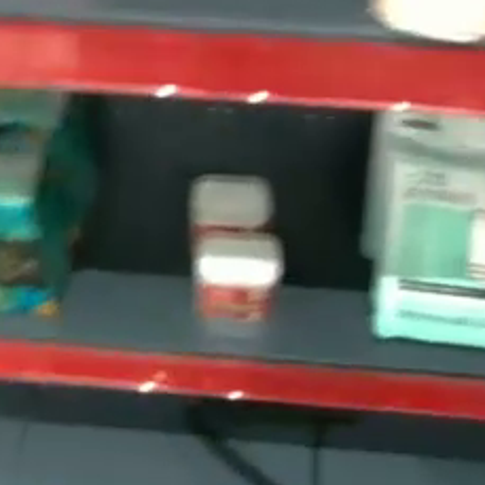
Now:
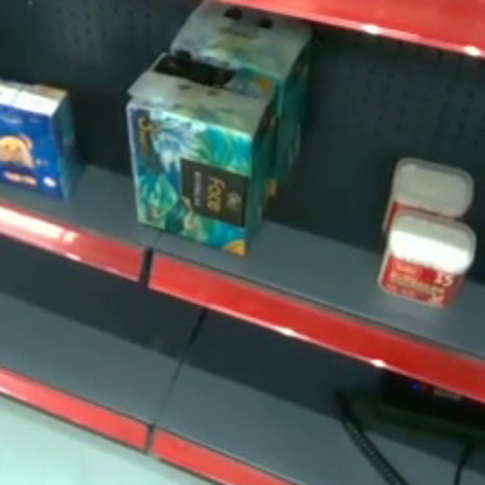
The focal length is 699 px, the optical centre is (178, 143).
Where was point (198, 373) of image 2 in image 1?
[44, 430]
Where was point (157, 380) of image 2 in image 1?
[2, 449]
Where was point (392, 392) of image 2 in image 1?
hidden
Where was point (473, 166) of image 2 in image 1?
[269, 168]
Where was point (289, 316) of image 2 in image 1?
[113, 370]
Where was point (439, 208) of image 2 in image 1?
[241, 222]
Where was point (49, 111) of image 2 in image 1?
out of view
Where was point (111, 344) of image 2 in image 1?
out of view
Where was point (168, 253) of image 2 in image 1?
out of view
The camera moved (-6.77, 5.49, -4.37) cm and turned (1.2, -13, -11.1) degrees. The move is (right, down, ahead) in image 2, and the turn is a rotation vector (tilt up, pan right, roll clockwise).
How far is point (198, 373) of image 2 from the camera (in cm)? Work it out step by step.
Same point in image 1: (44, 430)
Lens distortion: small
With the camera's turn undone = (44, 430) rotated by (-1.2, 13, 11.1) degrees = (150, 424)
Disparity in y = 424 − 373 = 51 px
Pixels from centre = 424 − 143 = 281 px
Depth = (focal length × move down − pixels from centre × move ahead) / disparity = (699 × 5.49 − 281 × (-4.37)) / 51 = (3837.51 − (-1227.97)) / 51 = 5065.48 / 51 = 99.3 cm
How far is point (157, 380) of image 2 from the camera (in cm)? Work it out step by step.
Same point in image 1: (2, 449)
Lens distortion: small
With the camera's turn undone = (2, 449) rotated by (-1.2, 13, 11.1) degrees = (108, 431)
Disparity in y = 431 − 380 = 51 px
Pixels from centre = 431 − 143 = 288 px
Depth = (focal length × move down − pixels from centre × move ahead) / disparity = (699 × 5.49 − 288 × (-4.37)) / 51 = (3837.51 − (-1258.56)) / 51 = 5096.07 / 51 = 99.9 cm
